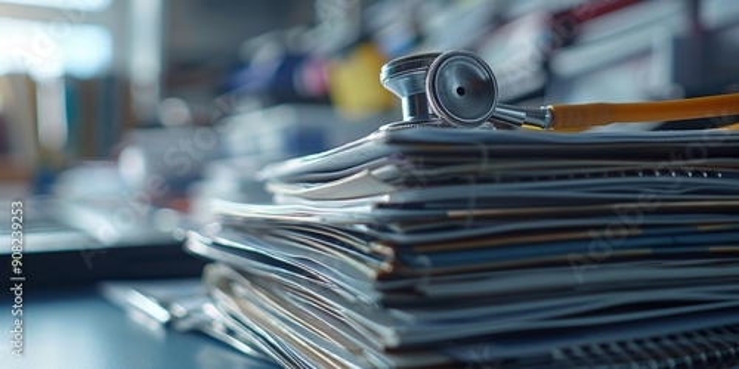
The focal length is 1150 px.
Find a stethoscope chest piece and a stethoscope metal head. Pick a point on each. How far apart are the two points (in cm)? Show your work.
Stethoscope chest piece: pixel (461, 89), depth ~ 60.1 cm
Stethoscope metal head: pixel (453, 90), depth ~ 59.8 cm
Gap across the image ~ 0.5 cm
Depth gap = 60.1 - 59.8 = 0.3 cm
Total distance = sqrt(gap across the image**2 + depth gap**2) = sqrt(0.5**2 + 0.3**2) = 0.6 cm
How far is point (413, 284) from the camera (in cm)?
53.6
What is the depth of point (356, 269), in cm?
55.6
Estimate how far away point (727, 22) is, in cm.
90.0
